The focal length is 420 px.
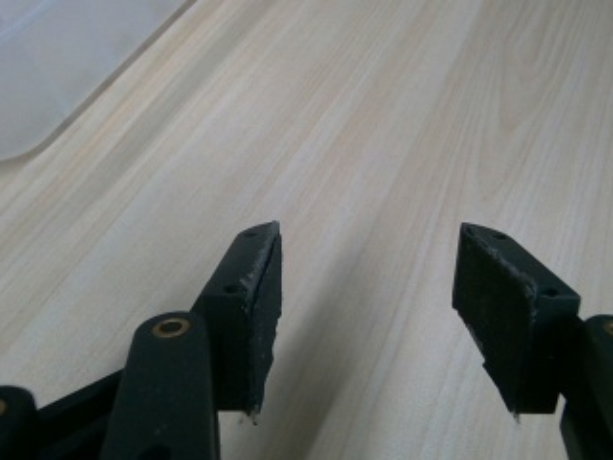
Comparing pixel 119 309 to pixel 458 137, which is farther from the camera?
pixel 458 137

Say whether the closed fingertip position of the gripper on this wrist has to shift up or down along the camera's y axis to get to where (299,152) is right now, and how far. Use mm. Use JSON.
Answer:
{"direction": "up", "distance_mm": 40}

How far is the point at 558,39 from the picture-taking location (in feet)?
0.74

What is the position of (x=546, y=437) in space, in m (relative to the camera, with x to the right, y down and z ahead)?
(0.083, 0.072, 0.138)

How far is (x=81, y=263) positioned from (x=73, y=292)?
0.033 feet

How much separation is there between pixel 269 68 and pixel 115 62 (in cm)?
6.3

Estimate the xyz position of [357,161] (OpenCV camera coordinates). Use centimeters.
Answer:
(2.2, -2.9, 17.6)

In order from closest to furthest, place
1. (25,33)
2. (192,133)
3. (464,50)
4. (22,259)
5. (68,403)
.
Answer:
(68,403)
(25,33)
(22,259)
(192,133)
(464,50)

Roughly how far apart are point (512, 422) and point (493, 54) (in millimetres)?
179

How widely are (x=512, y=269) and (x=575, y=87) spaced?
7.53 inches

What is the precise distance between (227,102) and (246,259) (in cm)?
11.3

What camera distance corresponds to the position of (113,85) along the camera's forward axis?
0.580 feet

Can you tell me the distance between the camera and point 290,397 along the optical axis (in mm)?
135

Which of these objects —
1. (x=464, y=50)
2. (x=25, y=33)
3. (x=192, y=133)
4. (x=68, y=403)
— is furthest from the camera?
(x=464, y=50)

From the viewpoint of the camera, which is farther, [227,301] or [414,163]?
[414,163]

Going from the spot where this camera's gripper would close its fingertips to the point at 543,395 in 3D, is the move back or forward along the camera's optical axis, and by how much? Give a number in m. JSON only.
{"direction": "back", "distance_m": 0.042}

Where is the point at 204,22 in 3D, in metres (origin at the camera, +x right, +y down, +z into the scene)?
(-0.048, -0.097, 0.197)

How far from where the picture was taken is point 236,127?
0.576 ft

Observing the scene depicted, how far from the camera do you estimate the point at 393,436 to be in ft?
0.44

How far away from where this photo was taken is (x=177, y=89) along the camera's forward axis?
18.0 cm

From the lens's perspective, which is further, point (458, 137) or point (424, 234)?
point (458, 137)

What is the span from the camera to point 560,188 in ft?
0.60

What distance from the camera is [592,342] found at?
0.06 m

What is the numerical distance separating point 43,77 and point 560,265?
0.661ft

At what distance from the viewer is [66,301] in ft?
0.46

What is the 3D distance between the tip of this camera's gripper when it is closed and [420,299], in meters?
0.05

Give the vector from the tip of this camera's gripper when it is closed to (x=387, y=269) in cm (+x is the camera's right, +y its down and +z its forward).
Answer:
(1.4, 0.7, 4.5)
